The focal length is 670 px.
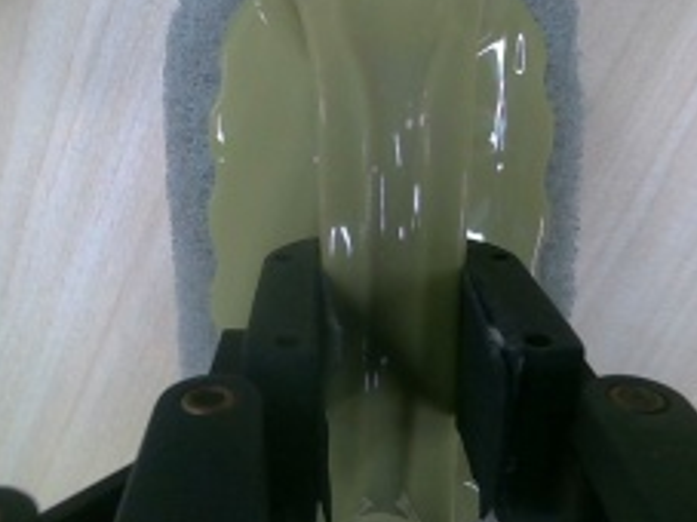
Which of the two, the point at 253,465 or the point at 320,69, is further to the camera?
the point at 320,69

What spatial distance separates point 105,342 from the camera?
0.170 meters

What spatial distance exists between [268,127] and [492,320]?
4.8 cm

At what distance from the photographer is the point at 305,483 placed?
0.255 ft

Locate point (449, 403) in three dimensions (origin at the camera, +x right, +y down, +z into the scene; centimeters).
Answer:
(1.5, 2.1, 9.8)

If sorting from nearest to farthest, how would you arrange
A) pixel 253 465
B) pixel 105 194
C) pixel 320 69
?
pixel 253 465 < pixel 320 69 < pixel 105 194

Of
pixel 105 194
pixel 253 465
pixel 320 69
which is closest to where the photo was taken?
pixel 253 465

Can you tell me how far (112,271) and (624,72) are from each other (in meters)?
0.138

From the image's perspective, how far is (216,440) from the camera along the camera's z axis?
65 mm

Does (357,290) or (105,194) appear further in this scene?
(105,194)

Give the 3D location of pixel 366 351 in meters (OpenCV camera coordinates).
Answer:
(0.003, 0.013, 0.096)

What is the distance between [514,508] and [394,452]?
21 mm

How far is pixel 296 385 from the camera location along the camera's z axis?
75mm

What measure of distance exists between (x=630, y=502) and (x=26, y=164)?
0.148 m

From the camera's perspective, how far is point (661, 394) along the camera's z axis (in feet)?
0.246

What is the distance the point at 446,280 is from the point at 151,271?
0.096 m

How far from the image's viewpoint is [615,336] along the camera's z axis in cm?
18.7

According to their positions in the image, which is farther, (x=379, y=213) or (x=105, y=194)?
(x=105, y=194)

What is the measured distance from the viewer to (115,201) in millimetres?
162

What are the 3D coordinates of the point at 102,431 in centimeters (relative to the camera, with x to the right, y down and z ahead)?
(-6.6, 4.6, 17.6)

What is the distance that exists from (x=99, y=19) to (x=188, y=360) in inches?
3.33

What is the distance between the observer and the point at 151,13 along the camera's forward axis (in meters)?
0.152

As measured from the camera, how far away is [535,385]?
0.077 meters
